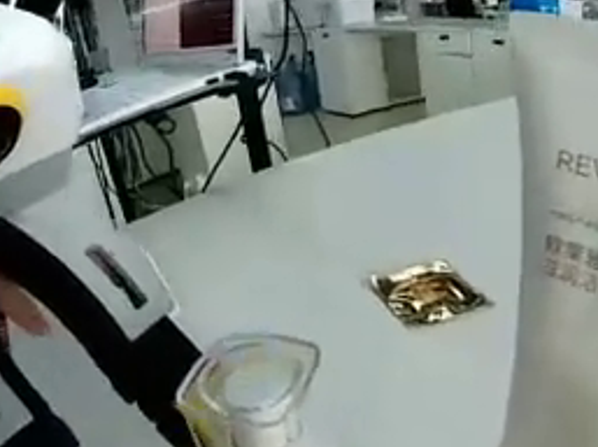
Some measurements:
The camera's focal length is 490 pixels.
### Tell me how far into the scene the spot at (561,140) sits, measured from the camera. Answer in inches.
around 3.3 in

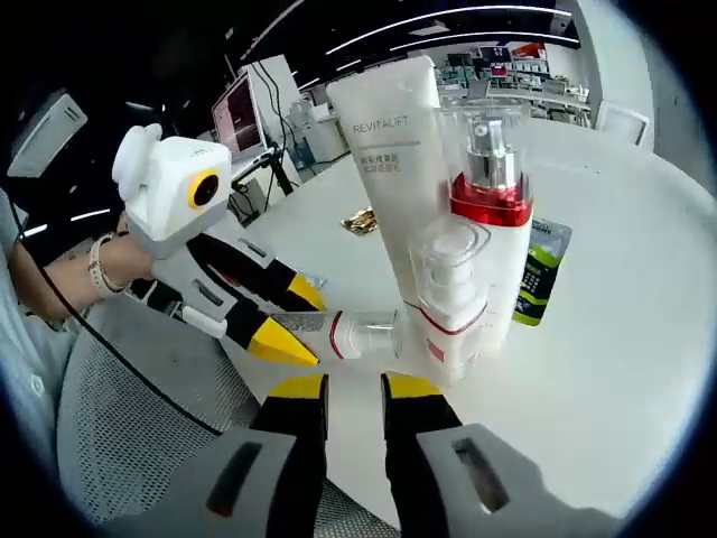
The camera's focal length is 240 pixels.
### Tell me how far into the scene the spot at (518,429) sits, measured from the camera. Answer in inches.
around 4.0 in

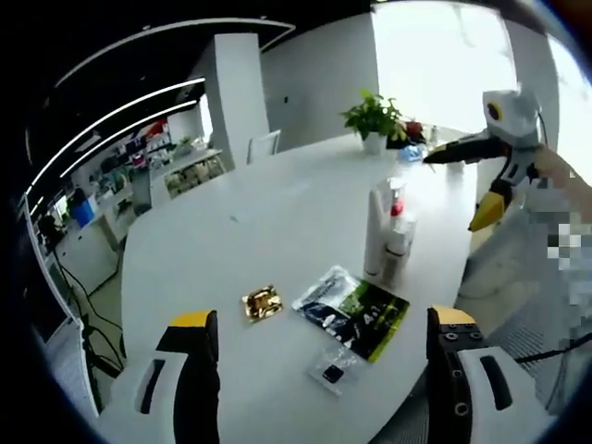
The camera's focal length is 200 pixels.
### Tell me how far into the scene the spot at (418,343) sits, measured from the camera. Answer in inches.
around 8.5 in

